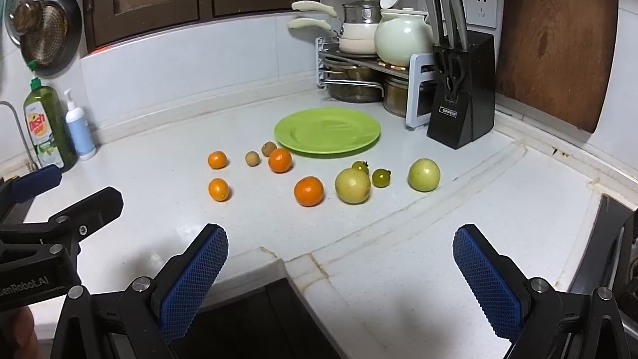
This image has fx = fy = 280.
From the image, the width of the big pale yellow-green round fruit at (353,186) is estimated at 4.9 cm.
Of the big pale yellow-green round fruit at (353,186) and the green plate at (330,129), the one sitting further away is the green plate.
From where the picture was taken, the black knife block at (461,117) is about 49.4 cm away.
